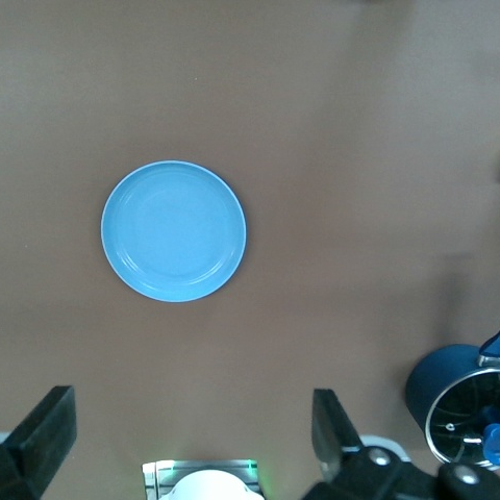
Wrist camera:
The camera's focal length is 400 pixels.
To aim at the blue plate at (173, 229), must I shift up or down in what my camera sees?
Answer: Up.
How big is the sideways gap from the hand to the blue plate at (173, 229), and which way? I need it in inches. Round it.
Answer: Left: 2 inches.
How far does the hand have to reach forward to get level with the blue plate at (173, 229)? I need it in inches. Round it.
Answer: ~16 inches.
